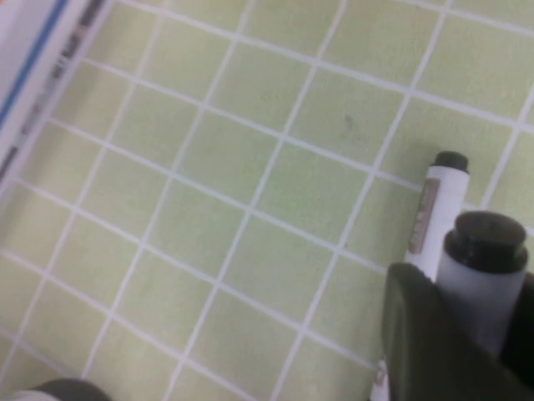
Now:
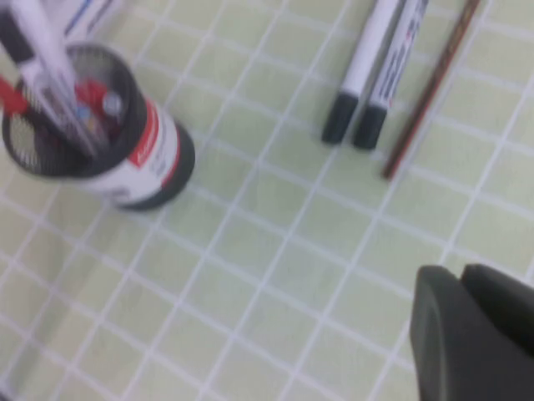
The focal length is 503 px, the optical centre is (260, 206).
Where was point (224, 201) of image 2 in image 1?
out of view
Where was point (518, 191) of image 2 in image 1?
out of view
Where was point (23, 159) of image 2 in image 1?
out of view
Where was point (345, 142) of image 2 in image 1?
out of view
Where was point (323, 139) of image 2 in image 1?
out of view
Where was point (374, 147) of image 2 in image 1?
out of view
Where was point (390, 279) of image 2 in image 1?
out of view
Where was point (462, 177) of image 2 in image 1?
out of view
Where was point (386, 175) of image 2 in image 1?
out of view
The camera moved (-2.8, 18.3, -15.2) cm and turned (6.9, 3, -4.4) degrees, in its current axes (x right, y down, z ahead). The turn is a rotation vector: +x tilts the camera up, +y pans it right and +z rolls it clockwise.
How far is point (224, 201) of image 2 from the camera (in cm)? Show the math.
Match in image 1: out of view, so can't triangulate
Depth by eye ≈ 37.0 cm
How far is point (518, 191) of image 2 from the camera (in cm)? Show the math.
Match in image 1: out of view, so can't triangulate
Depth by eye ≈ 31.7 cm
